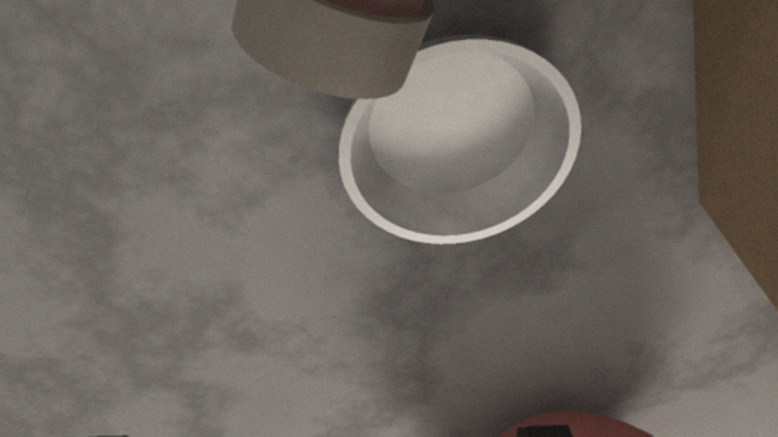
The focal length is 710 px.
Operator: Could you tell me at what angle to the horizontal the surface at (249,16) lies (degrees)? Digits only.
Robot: 62
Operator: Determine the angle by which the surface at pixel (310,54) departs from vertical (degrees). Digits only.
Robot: 75
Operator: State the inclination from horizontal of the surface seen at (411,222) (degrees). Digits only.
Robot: 75
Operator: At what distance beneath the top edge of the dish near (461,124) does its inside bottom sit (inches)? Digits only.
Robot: 0.4
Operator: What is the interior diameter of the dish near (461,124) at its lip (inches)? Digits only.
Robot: 1.9
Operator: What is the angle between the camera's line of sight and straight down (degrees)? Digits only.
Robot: 40
